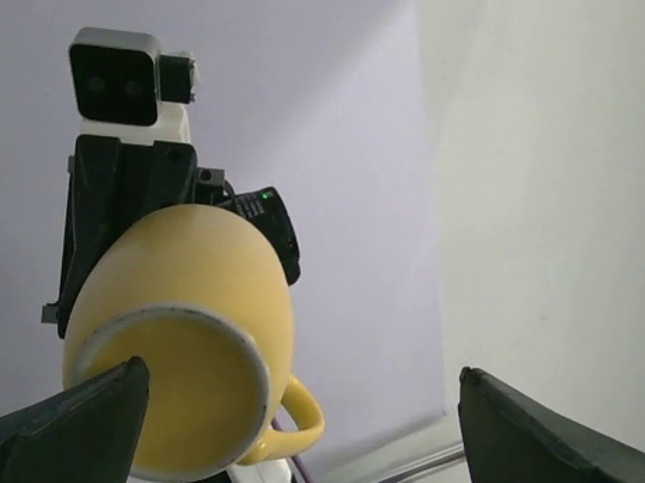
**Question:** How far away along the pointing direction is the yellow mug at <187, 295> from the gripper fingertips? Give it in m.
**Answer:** 0.016 metres or so.

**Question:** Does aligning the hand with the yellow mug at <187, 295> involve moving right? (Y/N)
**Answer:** N

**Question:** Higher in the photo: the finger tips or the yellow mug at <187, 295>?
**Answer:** The yellow mug at <187, 295> is higher in the photo.

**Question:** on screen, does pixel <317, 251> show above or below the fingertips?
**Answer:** In the photo, pixel <317, 251> is above the fingertips.

